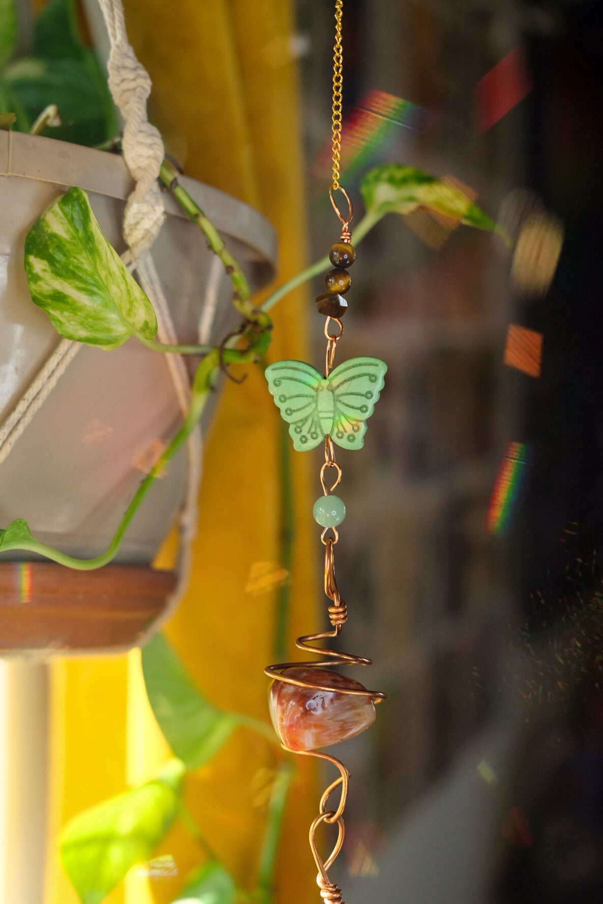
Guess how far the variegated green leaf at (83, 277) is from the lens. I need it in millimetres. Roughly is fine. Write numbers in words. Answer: Three hundred three millimetres.
